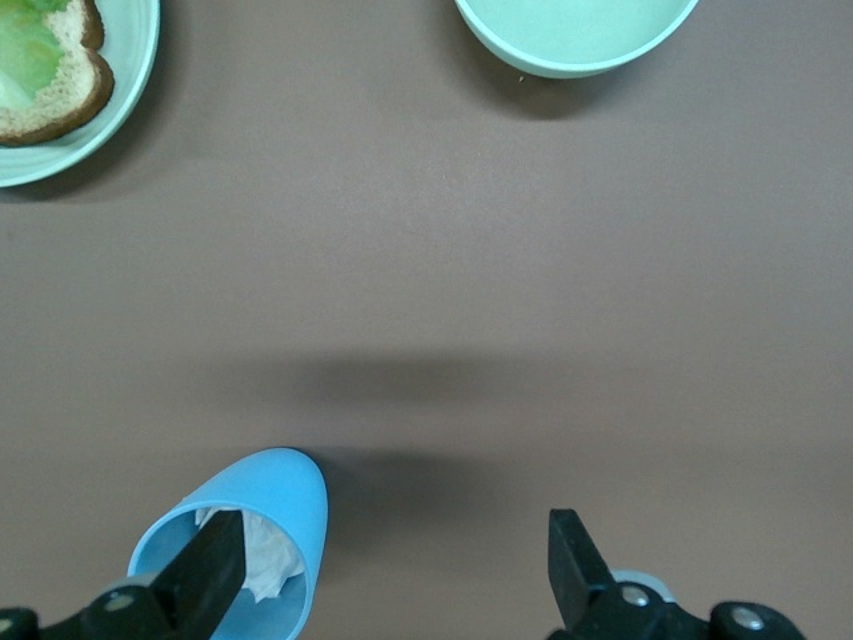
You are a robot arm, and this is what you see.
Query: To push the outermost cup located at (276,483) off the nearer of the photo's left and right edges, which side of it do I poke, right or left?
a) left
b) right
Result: b
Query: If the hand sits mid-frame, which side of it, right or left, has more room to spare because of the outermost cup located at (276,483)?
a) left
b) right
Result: b
